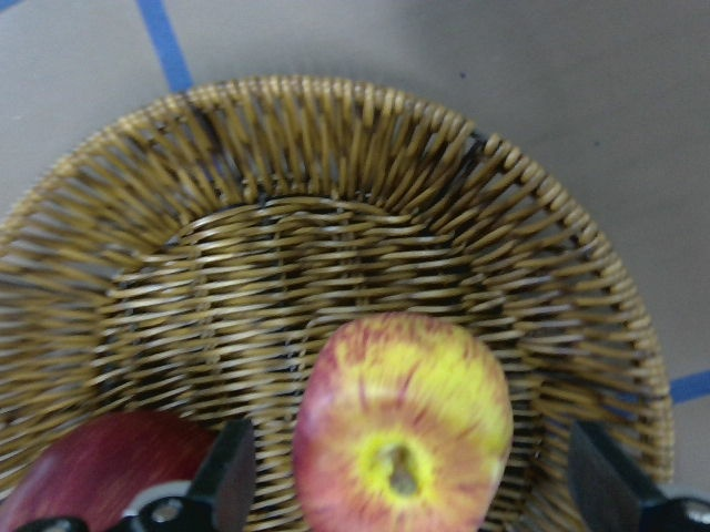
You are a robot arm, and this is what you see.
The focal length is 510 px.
* **pixel of the apple:** (398, 426)
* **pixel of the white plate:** Can't see any white plate.
* **the spot at pixel (211, 507) camera depth:** 0.110 m.
* **depth to the spot at pixel (387, 264):** 0.179 m.
